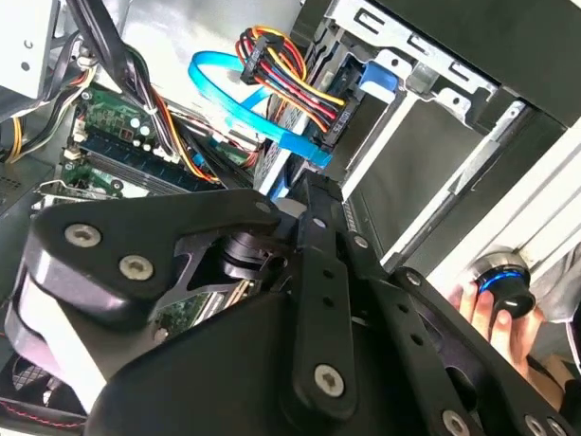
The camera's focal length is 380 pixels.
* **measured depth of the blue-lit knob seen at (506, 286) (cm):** 41.4
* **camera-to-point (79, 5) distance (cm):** 18.2
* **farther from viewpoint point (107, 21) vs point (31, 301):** point (107, 21)
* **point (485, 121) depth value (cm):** 17.1
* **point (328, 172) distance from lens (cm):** 20.2
